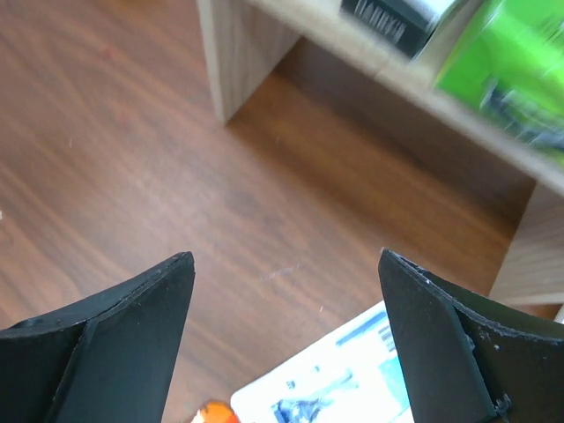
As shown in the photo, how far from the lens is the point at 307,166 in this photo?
0.42m

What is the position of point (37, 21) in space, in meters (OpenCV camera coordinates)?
(-0.317, -0.246, 0.433)

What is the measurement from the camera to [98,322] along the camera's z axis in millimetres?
76

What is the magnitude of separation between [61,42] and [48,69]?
4.1 centimetres

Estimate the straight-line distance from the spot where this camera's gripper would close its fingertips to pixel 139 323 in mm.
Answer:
68

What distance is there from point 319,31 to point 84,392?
0.728ft

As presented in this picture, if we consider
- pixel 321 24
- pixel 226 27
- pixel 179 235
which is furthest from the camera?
pixel 179 235

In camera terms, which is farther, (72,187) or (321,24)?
(72,187)

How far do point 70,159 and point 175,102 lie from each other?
5.34 inches

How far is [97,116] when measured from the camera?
40.6 centimetres

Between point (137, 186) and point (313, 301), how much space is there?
23.4 cm

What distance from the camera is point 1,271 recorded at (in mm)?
348

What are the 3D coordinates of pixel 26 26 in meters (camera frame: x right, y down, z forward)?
(-0.327, -0.237, 0.428)

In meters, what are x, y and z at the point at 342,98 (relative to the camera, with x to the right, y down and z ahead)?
(0.070, -0.155, 0.451)

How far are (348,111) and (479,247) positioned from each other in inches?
9.17

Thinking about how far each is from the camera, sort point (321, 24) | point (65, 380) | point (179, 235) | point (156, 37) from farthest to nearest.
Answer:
point (156, 37) > point (179, 235) > point (321, 24) > point (65, 380)

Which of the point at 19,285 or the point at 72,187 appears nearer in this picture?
the point at 19,285

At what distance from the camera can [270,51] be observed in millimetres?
410

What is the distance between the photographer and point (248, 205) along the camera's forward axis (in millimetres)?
397

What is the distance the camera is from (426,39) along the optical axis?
191 millimetres

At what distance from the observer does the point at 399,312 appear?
0.12 m

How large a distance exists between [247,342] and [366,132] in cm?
28.8

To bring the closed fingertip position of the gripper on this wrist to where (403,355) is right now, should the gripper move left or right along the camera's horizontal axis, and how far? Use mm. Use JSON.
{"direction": "right", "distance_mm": 41}

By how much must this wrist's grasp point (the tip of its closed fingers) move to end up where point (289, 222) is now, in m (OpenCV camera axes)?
(0.002, -0.012, 0.247)

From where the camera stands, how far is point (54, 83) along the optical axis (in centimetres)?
41.2

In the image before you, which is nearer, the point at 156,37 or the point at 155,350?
the point at 155,350

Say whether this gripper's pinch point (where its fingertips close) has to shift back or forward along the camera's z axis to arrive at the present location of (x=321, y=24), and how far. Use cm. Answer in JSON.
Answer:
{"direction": "forward", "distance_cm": 6.5}
